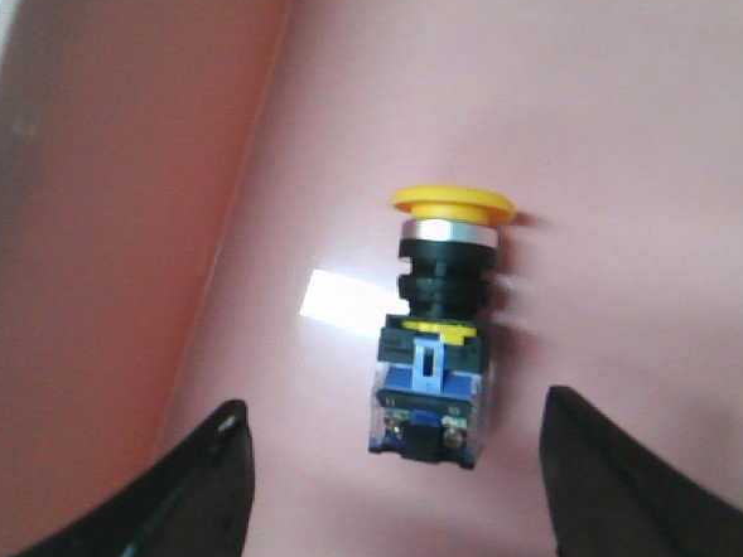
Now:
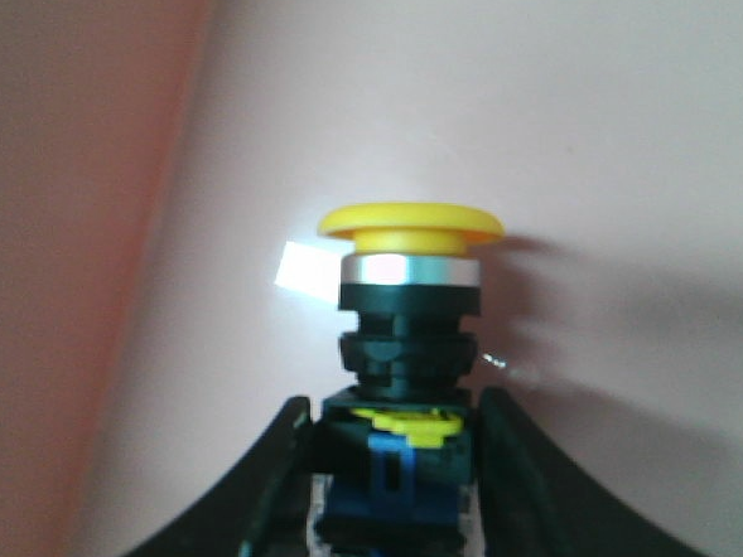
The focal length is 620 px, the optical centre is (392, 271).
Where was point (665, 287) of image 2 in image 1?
[625, 268]
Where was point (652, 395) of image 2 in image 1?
[616, 350]
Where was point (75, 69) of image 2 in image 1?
[183, 104]
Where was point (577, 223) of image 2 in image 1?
[557, 219]
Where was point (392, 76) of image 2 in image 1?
[414, 107]
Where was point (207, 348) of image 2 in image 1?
[268, 319]
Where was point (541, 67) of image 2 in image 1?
[529, 100]
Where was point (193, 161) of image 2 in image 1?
[258, 174]
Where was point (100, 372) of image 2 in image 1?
[184, 338]
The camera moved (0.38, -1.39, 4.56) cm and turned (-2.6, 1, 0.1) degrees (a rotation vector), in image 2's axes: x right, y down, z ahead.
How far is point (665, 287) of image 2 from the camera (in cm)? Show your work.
In image 1: (625, 268)
Lens distortion: small
Corrected for the turn = (625, 268) rotated by (2.6, -1, -0.1) degrees = (613, 240)
Parallax in x = 613 - 665 = -52 px
Pixels from centre = 613 - 392 = 221 px
Depth = (focal length · move right - pixels from centre · move ahead) / parallax = (620 · 0.38 - 221 · 4.56) / (-52) = (235.6 - 1007.76) / (-52) = -772.16 / (-52) = 14.8 cm
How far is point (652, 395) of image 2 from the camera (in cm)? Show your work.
In image 1: (616, 350)
Lens distortion: small
Corrected for the turn = (616, 350) rotated by (2.6, -1, -0.1) degrees = (603, 321)
Parallax in y = 321 - 395 = -74 px
Pixels from centre = 321 - 271 = 50 px
Depth = (focal length · move down - pixels from centre · move ahead) / parallax = (620 · (-1.39) - 50 · 4.56) / (-74) = (-861.8 - 228) / (-74) = -1089.8 / (-74) = 14.7 cm
